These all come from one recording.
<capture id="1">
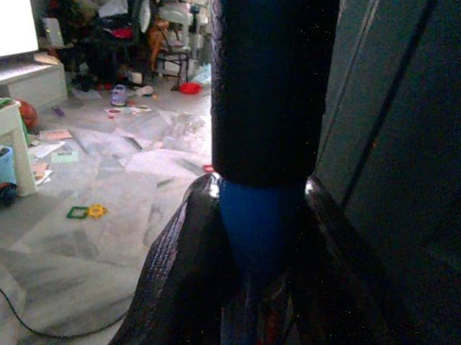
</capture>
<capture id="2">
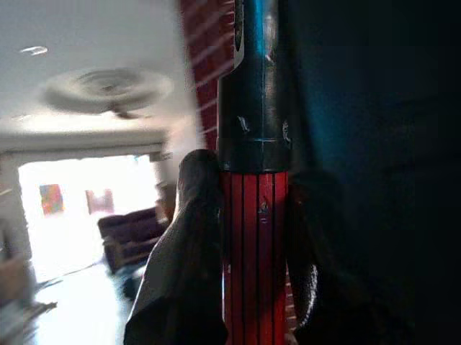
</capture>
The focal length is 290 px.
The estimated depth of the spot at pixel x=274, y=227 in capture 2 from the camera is 0.084m.
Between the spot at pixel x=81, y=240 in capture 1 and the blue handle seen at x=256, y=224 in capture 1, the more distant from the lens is the spot at pixel x=81, y=240 in capture 1.
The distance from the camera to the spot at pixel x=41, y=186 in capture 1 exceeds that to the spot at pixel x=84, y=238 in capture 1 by 0.220m.
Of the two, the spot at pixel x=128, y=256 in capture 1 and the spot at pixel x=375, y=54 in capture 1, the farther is the spot at pixel x=128, y=256 in capture 1.
